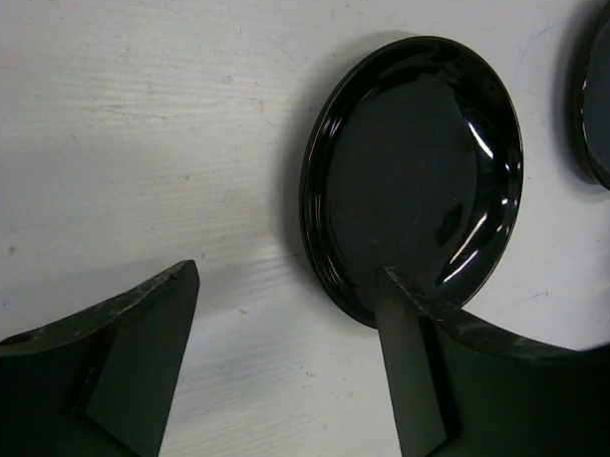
Roughly how far is the spot at (60, 192) from the spot at (362, 314) in the actual scene? Don't use digits. fourteen centimetres
Say how far the spot at (553, 193) is from the spot at (485, 340). Don't use digits. twenty-six centimetres
What's nearer the camera in this picture, the spot at (485, 340) or the spot at (325, 291)? the spot at (485, 340)
farther from camera: the spot at (60, 192) or the spot at (362, 314)? the spot at (362, 314)
what is distance of the spot at (553, 193) to the camera
Don't use digits. twenty-eight centimetres
How far away does the spot at (347, 82) sit from the point where this was shot? Don't use digits. seventeen centimetres
What's the length of the vector from the spot at (347, 82) to the spot at (118, 228)? Don't use digits. eleven centimetres
